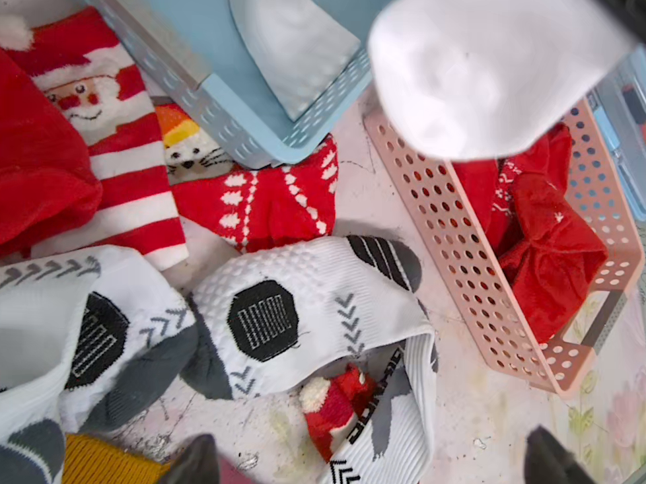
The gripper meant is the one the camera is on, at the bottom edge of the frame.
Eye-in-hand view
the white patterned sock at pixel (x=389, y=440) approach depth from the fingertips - 164 mm
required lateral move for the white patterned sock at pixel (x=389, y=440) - right
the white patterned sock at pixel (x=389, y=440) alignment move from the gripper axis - right by 13 mm, down by 213 mm
